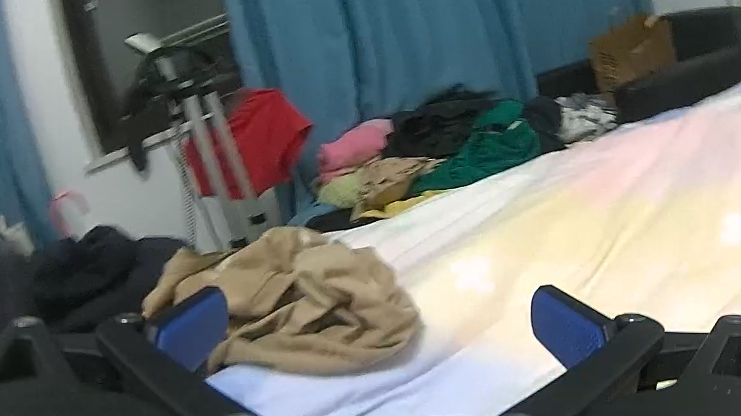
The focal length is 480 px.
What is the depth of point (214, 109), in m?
1.245
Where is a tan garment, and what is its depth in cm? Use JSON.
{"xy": [313, 307], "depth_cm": 38.0}
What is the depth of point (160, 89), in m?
1.015
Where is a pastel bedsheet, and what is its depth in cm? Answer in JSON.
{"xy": [740, 203], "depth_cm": 39.1}
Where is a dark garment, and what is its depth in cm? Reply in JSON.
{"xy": [434, 131], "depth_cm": 140.3}
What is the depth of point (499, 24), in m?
1.678
